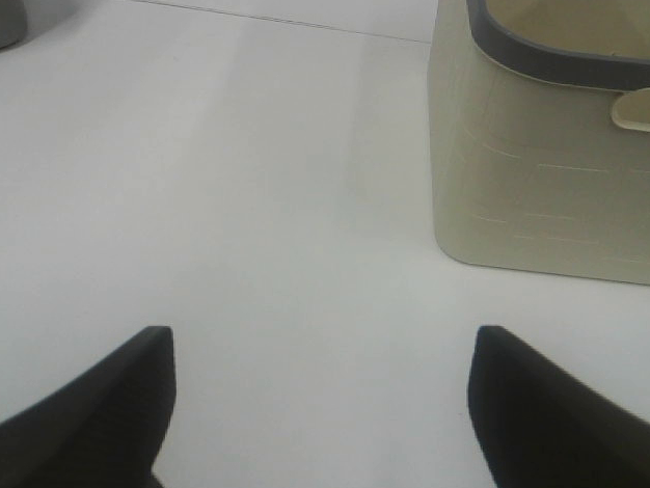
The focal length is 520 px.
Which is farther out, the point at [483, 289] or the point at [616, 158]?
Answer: the point at [483, 289]
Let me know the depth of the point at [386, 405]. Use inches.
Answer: 14.4 in
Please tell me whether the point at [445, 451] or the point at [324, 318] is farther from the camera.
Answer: the point at [324, 318]
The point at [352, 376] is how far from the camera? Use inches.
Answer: 14.9 in
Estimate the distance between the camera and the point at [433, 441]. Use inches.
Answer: 13.9 in
